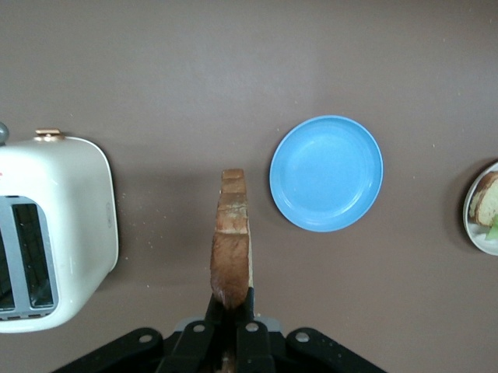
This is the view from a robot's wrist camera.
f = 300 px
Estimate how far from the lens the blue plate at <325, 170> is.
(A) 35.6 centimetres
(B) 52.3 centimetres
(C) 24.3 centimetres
B

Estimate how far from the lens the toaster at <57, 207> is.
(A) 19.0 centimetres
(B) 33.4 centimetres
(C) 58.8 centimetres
B

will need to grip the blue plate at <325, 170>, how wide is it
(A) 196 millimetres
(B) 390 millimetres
A

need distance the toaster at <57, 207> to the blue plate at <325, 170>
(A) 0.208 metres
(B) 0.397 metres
B

